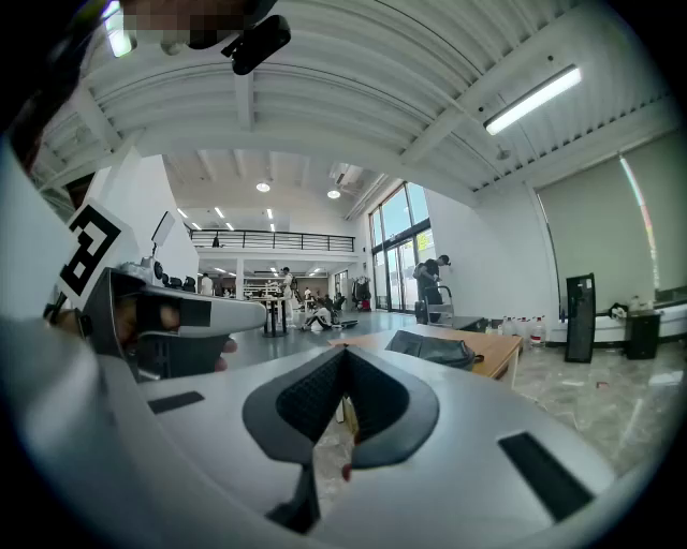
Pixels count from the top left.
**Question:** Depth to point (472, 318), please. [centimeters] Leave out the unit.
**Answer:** 258.5

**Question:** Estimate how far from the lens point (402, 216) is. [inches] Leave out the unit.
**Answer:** 213.0

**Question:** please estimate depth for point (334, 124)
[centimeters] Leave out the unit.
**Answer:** 148.1

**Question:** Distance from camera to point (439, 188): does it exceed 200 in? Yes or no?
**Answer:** no

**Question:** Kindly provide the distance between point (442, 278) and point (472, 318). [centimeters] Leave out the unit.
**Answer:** 123.8

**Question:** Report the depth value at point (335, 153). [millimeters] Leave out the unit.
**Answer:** 1662

